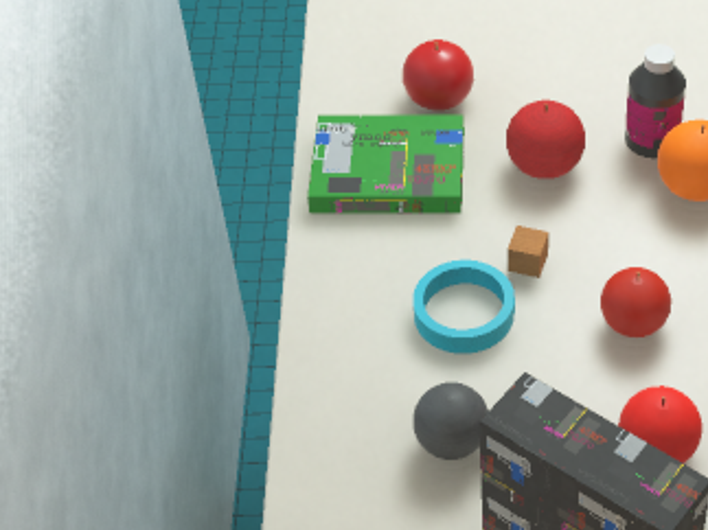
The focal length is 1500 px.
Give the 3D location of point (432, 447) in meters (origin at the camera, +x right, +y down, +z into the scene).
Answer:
(0.067, 0.156, 1.283)

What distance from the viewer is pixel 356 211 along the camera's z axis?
151.8 centimetres

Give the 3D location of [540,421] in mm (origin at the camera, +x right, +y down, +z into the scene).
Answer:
(135, 114, 1087)

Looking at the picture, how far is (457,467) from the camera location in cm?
131.0

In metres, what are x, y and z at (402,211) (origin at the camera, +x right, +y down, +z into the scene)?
(0.048, -0.054, 1.513)

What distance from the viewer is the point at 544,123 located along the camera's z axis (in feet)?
4.860

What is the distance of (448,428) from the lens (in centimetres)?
127.0

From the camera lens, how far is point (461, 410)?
1.272 metres

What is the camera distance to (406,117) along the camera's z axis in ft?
5.162

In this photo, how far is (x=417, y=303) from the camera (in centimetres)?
140.6

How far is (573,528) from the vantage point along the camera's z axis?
1100mm

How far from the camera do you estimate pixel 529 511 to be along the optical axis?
112.8cm
